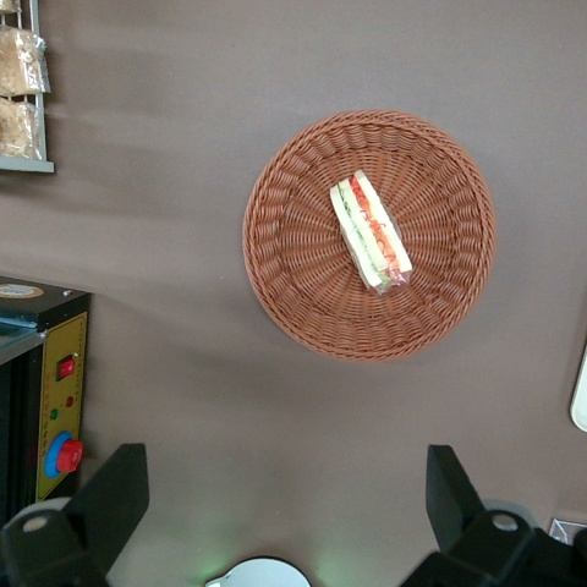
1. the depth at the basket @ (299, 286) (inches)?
24.0
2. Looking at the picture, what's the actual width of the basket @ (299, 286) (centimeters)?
29.3
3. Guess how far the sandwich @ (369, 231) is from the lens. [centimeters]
51.1
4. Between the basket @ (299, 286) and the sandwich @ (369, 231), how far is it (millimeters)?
140
